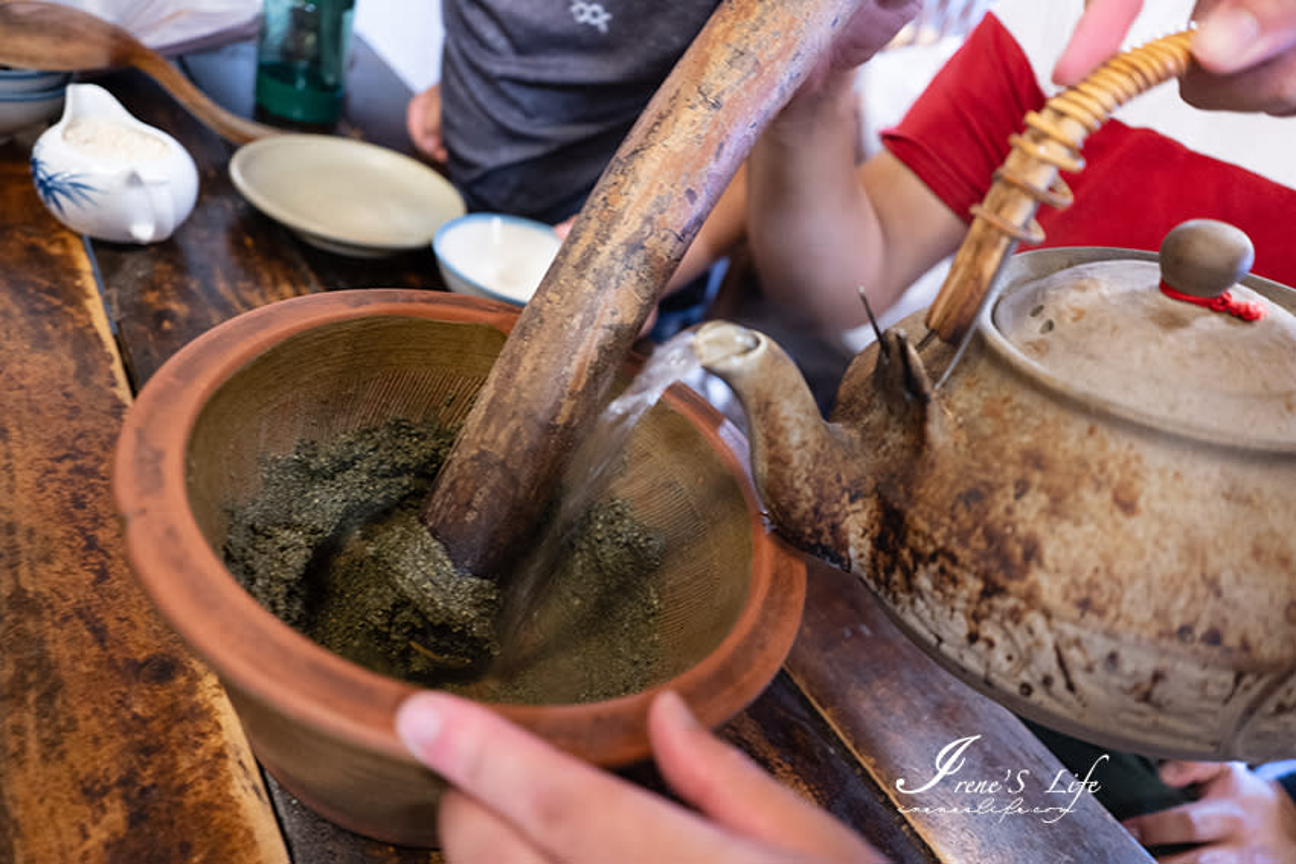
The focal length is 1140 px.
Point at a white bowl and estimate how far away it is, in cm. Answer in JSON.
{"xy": [343, 192], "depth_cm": 73.4}
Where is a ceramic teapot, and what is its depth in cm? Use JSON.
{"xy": [1066, 479], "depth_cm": 35.8}
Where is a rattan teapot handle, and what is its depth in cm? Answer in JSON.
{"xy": [1042, 174], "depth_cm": 34.8}
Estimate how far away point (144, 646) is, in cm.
41.5
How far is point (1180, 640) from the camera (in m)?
0.351
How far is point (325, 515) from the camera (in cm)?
44.2
